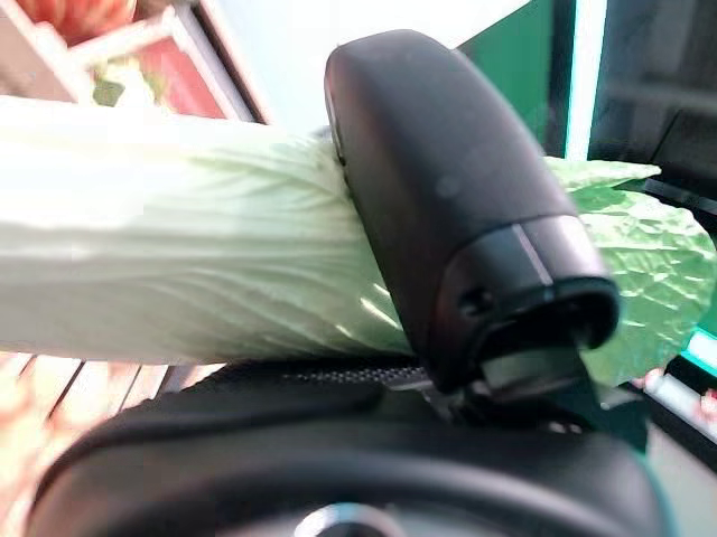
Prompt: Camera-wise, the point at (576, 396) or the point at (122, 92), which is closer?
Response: point at (576, 396)

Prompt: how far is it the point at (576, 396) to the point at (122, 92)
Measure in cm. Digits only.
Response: 58.1

